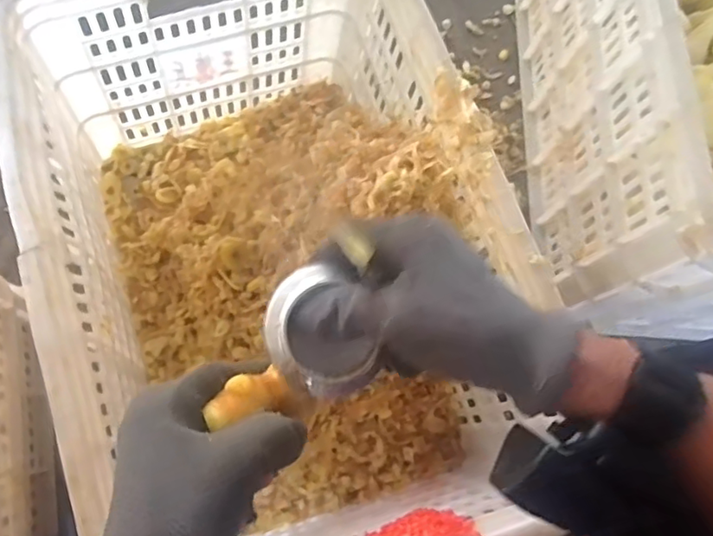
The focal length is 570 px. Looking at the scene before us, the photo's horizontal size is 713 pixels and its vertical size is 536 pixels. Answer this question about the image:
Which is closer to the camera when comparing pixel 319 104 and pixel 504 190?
pixel 504 190

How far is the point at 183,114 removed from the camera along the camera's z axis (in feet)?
2.239

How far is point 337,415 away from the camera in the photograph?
605mm

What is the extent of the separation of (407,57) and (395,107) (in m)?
0.063

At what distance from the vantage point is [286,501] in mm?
602

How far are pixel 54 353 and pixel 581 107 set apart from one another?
599mm

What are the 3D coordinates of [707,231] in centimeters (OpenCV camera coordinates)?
(25.6, -2.7, 47.3)

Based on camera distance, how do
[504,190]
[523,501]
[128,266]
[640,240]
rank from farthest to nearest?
[128,266], [640,240], [504,190], [523,501]

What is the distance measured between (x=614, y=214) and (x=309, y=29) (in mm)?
367

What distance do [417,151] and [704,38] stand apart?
14.66 inches

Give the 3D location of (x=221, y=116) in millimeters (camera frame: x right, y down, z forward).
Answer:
(-175, -193, 710)

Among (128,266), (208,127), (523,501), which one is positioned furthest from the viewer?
(208,127)

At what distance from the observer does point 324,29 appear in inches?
24.74

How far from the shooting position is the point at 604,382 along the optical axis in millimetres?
248

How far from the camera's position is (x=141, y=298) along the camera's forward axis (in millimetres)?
639

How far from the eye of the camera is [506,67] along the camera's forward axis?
33.11 inches

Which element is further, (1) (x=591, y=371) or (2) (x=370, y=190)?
(2) (x=370, y=190)

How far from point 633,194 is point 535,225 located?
0.623 ft

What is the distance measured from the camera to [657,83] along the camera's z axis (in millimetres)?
531

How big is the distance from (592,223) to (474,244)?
217 millimetres

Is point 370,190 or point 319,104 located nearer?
point 370,190

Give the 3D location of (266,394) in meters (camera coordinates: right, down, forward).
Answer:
(-0.043, 0.059, 0.265)

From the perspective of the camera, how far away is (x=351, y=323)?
0.869ft
